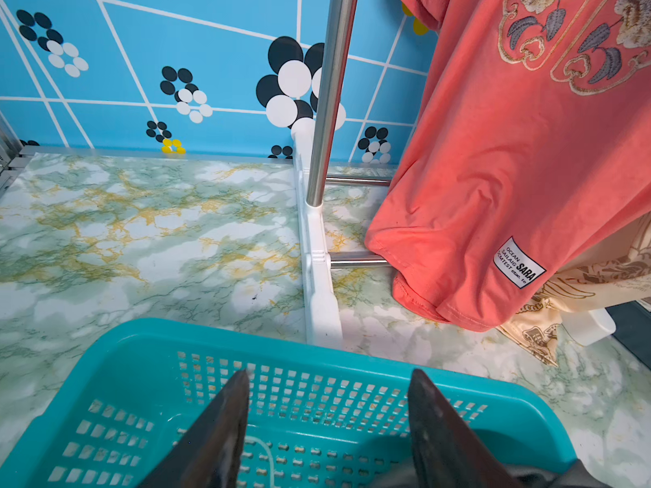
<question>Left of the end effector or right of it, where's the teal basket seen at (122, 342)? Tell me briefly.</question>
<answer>Horizontally, the teal basket seen at (122, 342) is offset from the gripper to the left.</answer>
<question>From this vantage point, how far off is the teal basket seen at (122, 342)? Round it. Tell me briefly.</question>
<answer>The estimated depth of the teal basket seen at (122, 342) from the camera is 7 inches.</answer>
